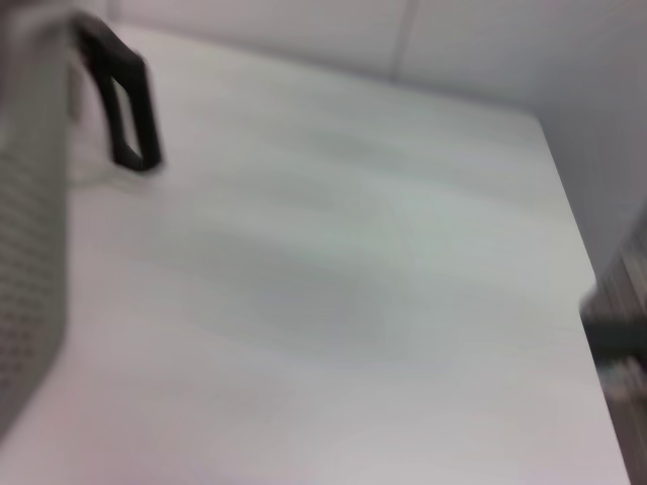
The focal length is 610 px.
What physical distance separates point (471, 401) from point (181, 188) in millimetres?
283

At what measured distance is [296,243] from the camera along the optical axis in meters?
0.466

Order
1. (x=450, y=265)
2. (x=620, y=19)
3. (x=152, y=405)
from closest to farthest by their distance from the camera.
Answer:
(x=152, y=405), (x=450, y=265), (x=620, y=19)

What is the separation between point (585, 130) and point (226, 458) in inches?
28.04

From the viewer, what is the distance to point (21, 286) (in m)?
0.263

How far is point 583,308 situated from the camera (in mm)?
456

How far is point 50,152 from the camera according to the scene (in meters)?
0.255

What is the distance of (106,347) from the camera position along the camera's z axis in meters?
0.349

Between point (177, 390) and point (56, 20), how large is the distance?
0.193 m

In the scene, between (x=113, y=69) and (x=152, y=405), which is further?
(x=113, y=69)

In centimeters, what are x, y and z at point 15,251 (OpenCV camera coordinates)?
(-12.1, 0.2, 25.0)

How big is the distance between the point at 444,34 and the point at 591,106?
0.214 m

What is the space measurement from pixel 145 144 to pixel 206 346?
17.9 centimetres

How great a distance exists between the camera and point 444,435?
0.336 metres

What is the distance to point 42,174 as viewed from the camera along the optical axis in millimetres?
255

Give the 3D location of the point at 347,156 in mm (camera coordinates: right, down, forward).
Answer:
(30, -89, 606)

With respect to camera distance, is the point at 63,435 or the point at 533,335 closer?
the point at 63,435

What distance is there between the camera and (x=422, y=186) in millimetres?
579

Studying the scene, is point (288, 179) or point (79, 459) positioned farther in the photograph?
point (288, 179)

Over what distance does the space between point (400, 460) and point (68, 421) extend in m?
0.167

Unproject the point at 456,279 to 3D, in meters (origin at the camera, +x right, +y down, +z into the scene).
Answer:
(0.104, 0.025, 0.461)

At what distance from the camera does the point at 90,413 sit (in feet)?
1.022

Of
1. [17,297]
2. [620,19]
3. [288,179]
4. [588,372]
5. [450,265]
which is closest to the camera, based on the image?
[17,297]
